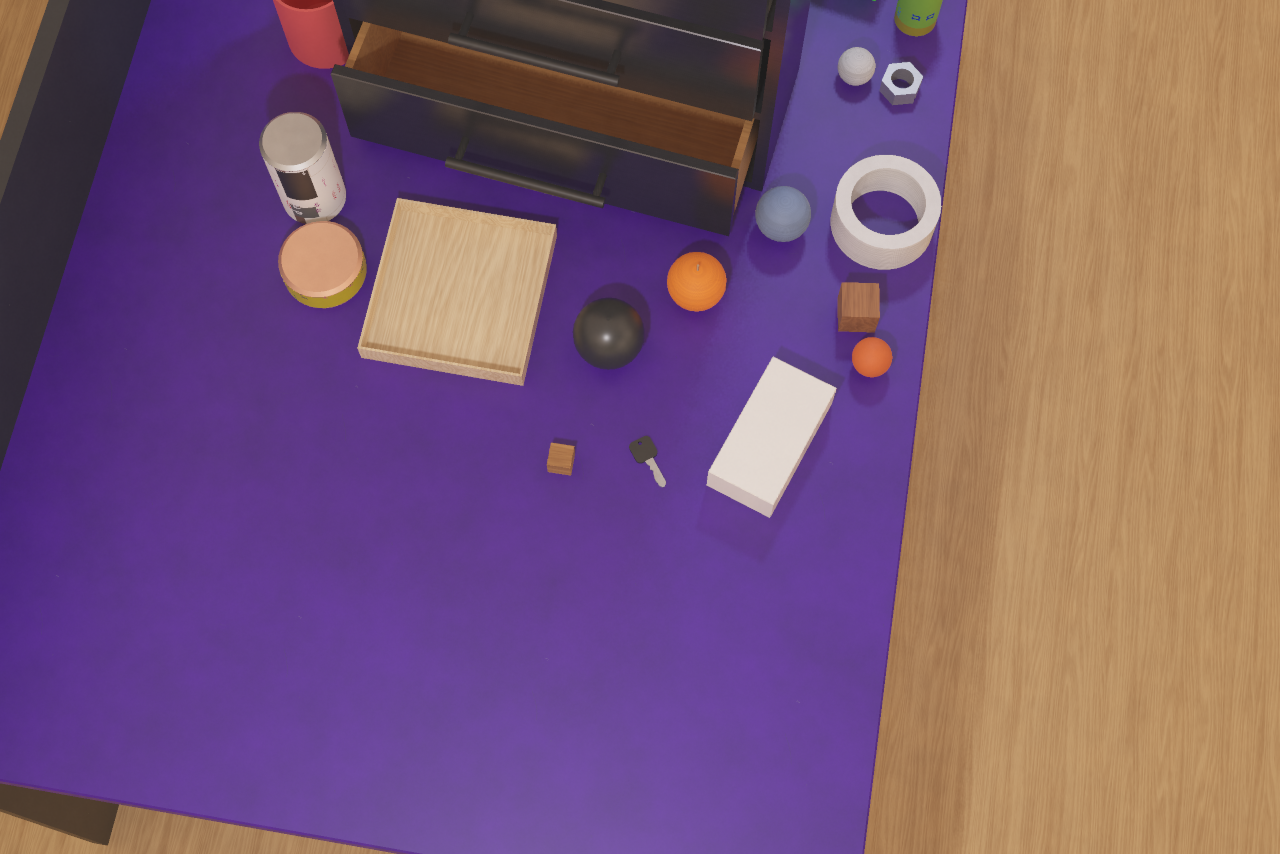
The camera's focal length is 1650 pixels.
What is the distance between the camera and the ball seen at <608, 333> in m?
The camera is 1.59 m from the ball seen at <608, 333>.

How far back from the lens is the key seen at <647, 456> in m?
The camera is 1.62 m from the key seen at <647, 456>.

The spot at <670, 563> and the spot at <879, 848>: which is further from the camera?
I'd go with the spot at <879, 848>.

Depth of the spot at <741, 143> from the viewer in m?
It's about 1.62 m away.

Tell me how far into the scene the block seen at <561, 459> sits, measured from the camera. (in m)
I'd estimate 1.60 m.

